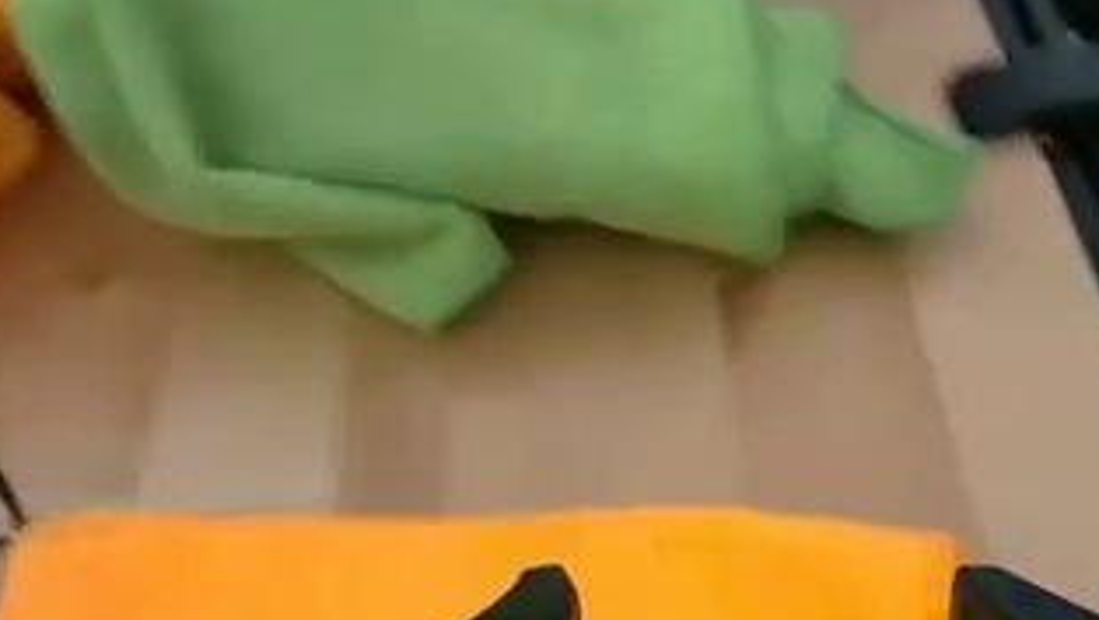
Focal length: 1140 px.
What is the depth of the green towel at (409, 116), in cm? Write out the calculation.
True size ≈ 21.8 cm
Edge pixels: (17, 30), (915, 228)
Size in pixels = √((915 - 17)² + (228 - 30)²) = 920 px
Distance = focal length × true size / size in pixels = 1140 × 21.8 / 920 = 27.0 cm
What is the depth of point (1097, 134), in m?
0.309
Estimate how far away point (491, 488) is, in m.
0.259
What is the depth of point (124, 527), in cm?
21.8
